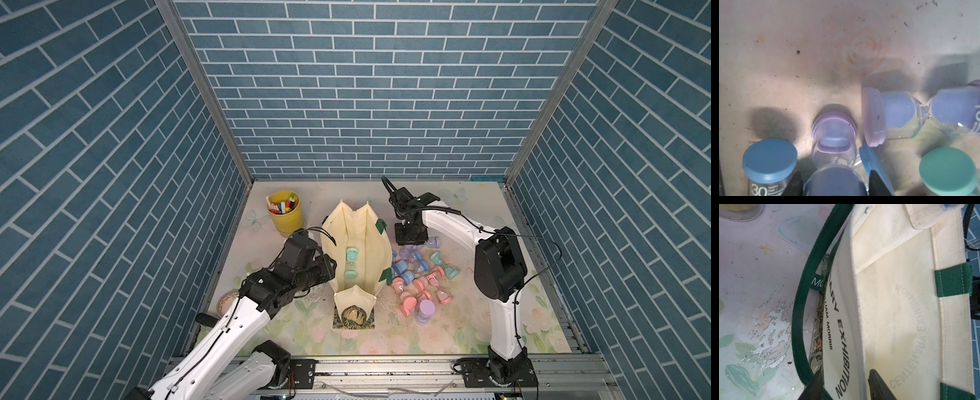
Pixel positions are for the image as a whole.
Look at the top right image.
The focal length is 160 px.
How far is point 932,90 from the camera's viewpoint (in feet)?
0.515

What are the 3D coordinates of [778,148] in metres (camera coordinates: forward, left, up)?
(0.142, 0.066, -0.043)

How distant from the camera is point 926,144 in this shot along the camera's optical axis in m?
0.176

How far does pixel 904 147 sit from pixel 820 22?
5.52 inches

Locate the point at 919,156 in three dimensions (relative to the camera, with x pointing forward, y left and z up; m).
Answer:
(0.180, -0.072, -0.056)

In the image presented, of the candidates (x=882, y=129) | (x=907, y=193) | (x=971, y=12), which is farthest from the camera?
(x=907, y=193)

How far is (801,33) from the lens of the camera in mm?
125

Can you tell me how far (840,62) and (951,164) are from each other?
0.132 meters

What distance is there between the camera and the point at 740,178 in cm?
16.3

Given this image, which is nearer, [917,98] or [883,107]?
[883,107]

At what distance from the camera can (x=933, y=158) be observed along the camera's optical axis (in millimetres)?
170

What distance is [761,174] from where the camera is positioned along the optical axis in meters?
0.120

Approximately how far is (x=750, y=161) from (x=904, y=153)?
0.146m

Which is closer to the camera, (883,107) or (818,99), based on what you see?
(883,107)

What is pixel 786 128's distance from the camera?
0.151 meters

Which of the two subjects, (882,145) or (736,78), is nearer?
(736,78)

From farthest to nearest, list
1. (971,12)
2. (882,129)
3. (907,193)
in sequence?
(907,193) → (971,12) → (882,129)

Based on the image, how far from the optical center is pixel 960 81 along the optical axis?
15.7 cm

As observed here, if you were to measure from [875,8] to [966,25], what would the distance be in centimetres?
7.8

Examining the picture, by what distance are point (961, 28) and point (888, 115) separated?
0.094 m

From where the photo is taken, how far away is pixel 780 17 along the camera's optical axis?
11.9 centimetres

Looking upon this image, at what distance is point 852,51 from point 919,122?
0.078 m

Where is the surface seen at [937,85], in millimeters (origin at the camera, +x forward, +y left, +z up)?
(156, -79, 12)
